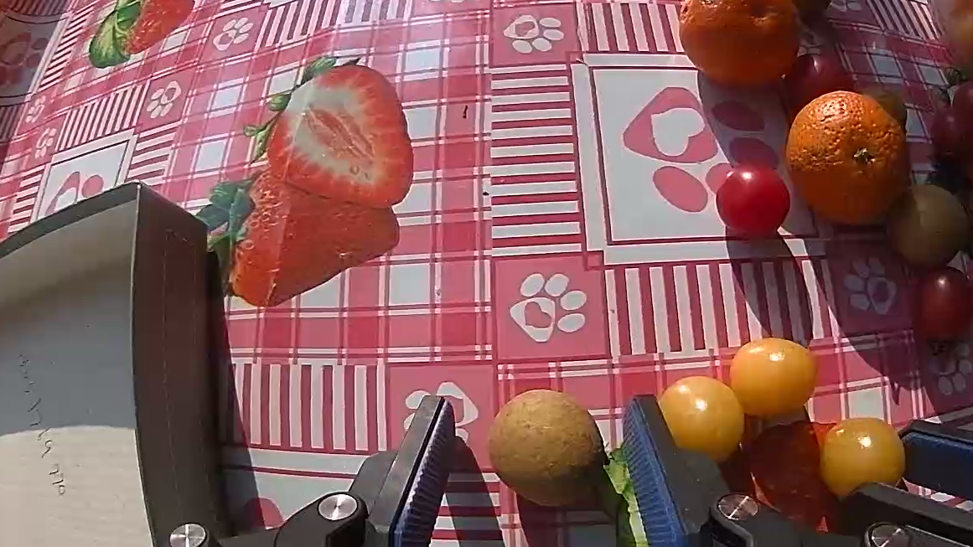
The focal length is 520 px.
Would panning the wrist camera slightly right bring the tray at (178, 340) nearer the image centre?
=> No
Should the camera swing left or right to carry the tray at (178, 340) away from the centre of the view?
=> Right
